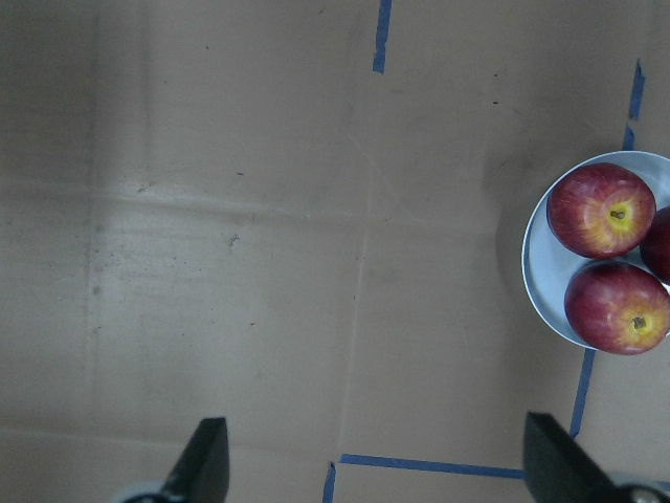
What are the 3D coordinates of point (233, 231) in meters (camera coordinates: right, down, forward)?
(-0.100, -0.016, 0.452)

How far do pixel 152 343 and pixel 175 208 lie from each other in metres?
0.133

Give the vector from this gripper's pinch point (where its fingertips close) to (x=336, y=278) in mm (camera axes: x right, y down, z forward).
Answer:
(-15, -32, 300)

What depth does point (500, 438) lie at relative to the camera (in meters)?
0.487

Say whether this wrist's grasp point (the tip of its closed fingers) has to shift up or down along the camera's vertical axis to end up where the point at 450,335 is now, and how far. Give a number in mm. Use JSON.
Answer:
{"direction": "down", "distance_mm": 25}

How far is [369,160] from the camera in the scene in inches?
17.49

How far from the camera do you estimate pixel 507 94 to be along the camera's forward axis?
0.437 metres

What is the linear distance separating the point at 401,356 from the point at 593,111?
0.289 m

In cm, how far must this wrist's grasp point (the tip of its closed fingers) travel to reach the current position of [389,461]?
36.6

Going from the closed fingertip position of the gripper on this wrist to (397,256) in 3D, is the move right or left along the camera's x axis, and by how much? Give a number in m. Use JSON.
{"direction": "right", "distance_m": 0.042}

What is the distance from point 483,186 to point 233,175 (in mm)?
230

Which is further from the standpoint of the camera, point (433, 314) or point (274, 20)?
point (433, 314)

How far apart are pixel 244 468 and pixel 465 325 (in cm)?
26.4

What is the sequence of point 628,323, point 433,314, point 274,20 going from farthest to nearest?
point 433,314
point 274,20
point 628,323

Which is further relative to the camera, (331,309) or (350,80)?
(331,309)

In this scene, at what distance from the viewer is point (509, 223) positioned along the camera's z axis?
45.5 cm

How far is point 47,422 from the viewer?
0.476 m

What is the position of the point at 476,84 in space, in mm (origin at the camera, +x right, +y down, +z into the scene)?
(122, -148, 436)

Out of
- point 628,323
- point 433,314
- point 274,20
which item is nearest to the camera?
point 628,323

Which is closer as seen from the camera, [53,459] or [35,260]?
[35,260]

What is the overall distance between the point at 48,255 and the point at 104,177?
0.091 meters

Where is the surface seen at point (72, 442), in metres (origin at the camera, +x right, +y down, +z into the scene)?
(-0.268, 0.194, 0.479)

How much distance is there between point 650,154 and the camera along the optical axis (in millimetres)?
428

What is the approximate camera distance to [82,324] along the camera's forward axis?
0.462 m

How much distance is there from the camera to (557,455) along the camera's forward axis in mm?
123

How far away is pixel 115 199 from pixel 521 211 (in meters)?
0.377

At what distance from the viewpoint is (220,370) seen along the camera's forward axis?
47.1 cm
